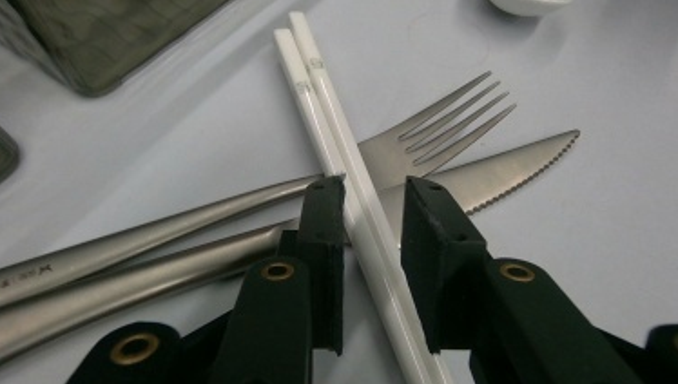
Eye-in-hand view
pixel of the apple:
apple not found
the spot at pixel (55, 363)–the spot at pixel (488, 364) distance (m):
0.110
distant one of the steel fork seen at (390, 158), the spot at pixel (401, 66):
spot at pixel (401, 66)
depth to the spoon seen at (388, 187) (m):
can't see any spoon
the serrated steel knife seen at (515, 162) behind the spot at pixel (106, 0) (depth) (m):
0.021
